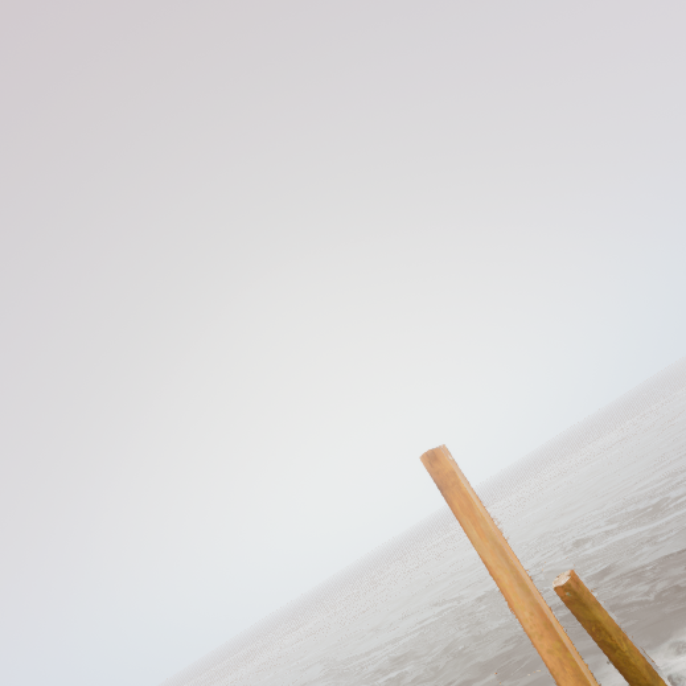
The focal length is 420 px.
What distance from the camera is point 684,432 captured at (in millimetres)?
38689

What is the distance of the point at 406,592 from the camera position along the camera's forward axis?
4324cm

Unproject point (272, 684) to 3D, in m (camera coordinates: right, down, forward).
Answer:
(-6.65, 32.46, 37.07)

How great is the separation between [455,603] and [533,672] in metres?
15.7

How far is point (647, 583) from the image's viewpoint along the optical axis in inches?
563

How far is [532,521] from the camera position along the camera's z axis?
40.4m

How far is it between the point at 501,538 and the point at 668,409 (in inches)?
3124

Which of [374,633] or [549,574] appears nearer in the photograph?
[549,574]

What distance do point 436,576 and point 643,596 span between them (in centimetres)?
3219

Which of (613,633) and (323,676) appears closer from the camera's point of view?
(613,633)

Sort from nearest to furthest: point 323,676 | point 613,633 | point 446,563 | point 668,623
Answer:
1. point 613,633
2. point 668,623
3. point 323,676
4. point 446,563

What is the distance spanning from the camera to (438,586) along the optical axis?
36.2 meters

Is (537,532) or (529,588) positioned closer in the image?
(529,588)

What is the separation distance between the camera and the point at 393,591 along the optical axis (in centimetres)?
5054

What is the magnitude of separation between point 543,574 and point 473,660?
7.81 meters

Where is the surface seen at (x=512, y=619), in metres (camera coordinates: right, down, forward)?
(7.38, 12.27, 18.15)

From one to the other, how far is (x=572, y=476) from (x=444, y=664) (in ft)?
152

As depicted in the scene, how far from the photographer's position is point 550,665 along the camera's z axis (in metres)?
4.29

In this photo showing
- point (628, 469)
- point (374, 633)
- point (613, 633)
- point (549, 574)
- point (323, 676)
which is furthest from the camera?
point (628, 469)

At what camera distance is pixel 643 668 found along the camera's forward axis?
713cm

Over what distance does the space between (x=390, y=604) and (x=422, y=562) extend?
24.0 metres

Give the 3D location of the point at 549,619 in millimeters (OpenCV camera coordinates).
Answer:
(2161, 2948, 4384)

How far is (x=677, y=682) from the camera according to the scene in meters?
8.96
